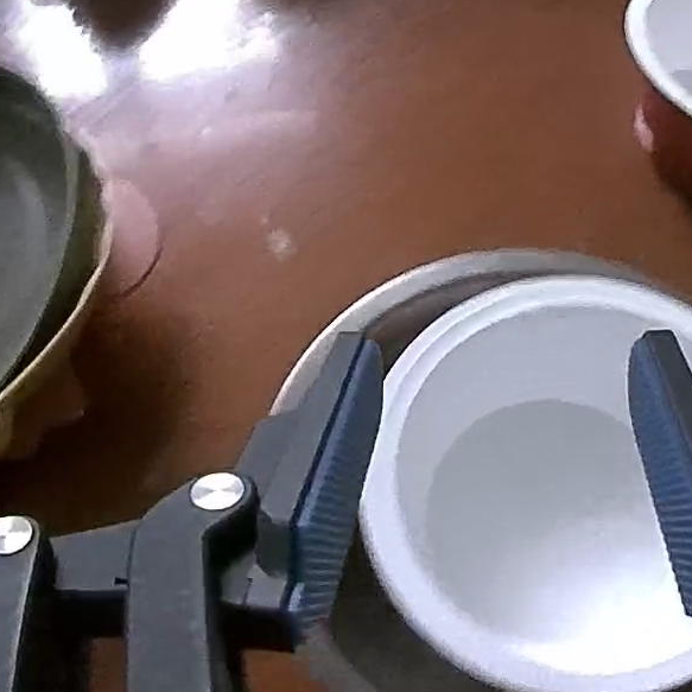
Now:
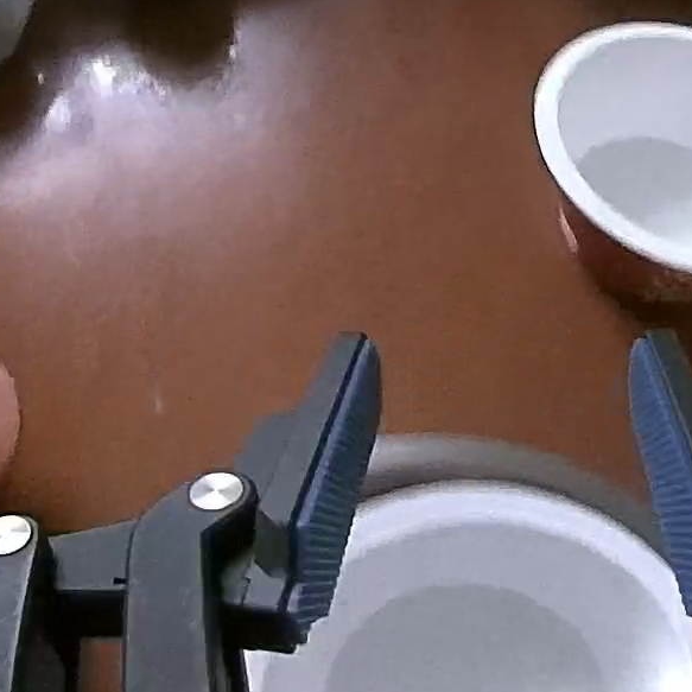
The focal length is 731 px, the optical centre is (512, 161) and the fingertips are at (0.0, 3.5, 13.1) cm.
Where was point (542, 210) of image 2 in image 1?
[618, 118]
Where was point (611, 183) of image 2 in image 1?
[688, 83]
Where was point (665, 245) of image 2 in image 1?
out of view
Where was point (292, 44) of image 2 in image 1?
out of view
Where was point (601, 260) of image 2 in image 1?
[672, 153]
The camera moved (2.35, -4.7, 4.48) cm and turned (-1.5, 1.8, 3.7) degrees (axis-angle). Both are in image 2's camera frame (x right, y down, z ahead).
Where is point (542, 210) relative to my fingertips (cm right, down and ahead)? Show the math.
Same point in image 1: (618, 118)
Lens distortion: small
With the camera's turn undone = (618, 118) rotated by (1.5, -1.8, -3.7) degrees = (591, 93)
Parallax in y = 93 − 210 = -117 px
Pixels from centre = 93 − 161 = -68 px
Depth = (focal length × move down − pixels from centre × move ahead) / parallax = (731 × (-4.7) − (-68) × 4.48) / (-117) = (-3435.7 − (-304.64)) / (-117) = -3131.06 / (-117) = 26.8 cm
Right of the camera = (x − centre x) × depth / focal length = (542 − 512) × 26.8 / 731 = 1.1 cm
Down from the camera = (y − centre y) × depth / focal length = (210 − 161) × 26.8 / 731 = 1.8 cm
Offset = (right, down, depth) − fingertips = (1.1, 1.8, 26.8) − (0.0, 3.5, 13.1) = (1.1, -1.7, 13.7) cm
Between the fingers? no
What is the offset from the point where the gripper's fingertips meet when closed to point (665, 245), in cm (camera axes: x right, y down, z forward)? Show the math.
Same point in image 1: out of view, so can't triangulate
Depth by eye ≈ 20.6 cm
Right of the camera = (x − centre x) × depth / focal length = (665 − 512) × 20.6 / 731 = 4.3 cm
Down from the camera = (y − centre y) × depth / focal length = (245 − 161) × 20.6 / 731 = 2.4 cm
Offset = (right, down, depth) − fingertips = (4.3, 2.4, 20.6) − (0.0, 3.5, 13.1) = (4.3, -1.1, 7.5) cm
Between the fingers? no
